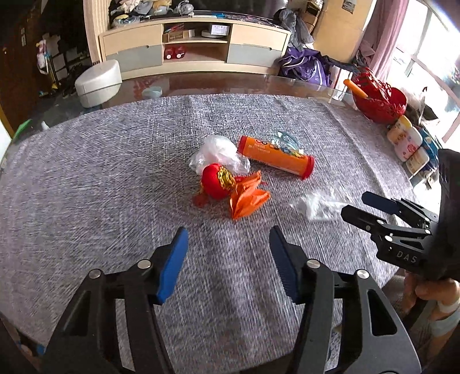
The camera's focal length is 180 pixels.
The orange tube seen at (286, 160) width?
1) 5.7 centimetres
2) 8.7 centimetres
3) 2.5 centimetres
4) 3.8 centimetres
3
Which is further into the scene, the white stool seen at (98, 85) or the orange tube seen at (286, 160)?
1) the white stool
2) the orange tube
1
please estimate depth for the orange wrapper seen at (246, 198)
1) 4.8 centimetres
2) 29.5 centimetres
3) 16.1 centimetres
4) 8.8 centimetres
3
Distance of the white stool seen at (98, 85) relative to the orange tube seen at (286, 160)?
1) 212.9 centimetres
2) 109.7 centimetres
2
